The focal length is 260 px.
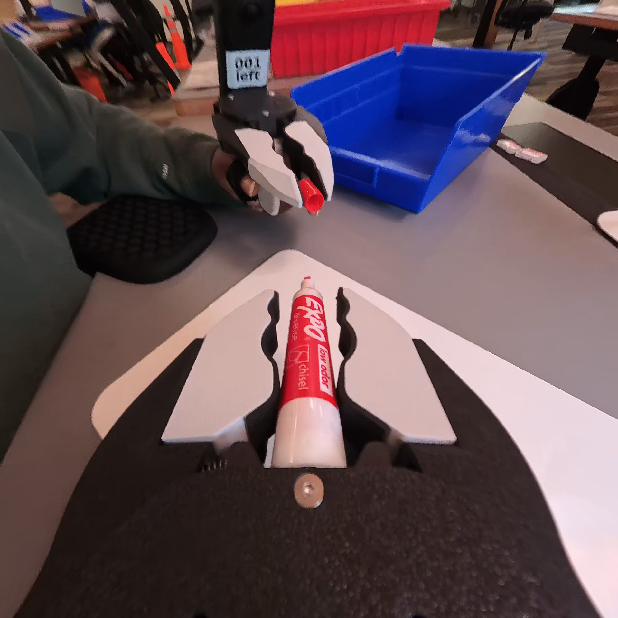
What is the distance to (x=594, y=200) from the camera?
0.318 meters

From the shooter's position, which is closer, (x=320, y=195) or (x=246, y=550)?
(x=246, y=550)

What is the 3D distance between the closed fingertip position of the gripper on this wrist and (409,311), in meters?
0.128

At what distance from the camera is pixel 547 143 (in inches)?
16.28

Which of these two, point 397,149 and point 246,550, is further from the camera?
point 397,149

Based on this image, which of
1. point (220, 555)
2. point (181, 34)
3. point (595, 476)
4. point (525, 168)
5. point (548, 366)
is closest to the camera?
point (220, 555)

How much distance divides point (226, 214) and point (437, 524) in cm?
36.8

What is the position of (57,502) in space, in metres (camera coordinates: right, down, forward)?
(-0.158, 0.122, 0.163)

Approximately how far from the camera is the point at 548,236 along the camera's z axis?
0.284 m

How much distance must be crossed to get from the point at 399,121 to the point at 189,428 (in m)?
0.617

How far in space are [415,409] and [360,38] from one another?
84.4 cm

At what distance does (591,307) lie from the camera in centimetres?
22.7

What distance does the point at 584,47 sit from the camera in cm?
138.0

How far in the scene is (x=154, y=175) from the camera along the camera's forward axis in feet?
1.086

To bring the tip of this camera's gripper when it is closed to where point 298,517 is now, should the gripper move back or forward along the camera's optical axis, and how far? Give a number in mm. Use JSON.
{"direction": "back", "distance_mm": 98}

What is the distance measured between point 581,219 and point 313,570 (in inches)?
16.94

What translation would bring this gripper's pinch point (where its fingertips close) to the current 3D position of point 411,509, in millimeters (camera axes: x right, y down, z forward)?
(19, 45, -97)

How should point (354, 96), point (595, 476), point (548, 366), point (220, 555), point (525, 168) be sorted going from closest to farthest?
point (220, 555) → point (595, 476) → point (548, 366) → point (525, 168) → point (354, 96)

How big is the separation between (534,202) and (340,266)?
0.876 ft

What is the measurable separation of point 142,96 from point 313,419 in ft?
16.246

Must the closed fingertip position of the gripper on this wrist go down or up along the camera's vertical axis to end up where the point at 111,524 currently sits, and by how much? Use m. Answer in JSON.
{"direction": "down", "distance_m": 0.048}

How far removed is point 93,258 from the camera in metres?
0.283

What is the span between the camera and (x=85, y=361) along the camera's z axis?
0.223 m

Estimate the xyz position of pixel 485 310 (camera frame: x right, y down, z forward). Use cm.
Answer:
(15.8, 0.2, 23.1)

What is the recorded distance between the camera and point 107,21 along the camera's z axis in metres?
2.848

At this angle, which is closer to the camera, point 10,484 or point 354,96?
point 10,484

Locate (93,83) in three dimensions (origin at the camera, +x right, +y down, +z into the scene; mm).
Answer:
(-2591, -2707, 3113)
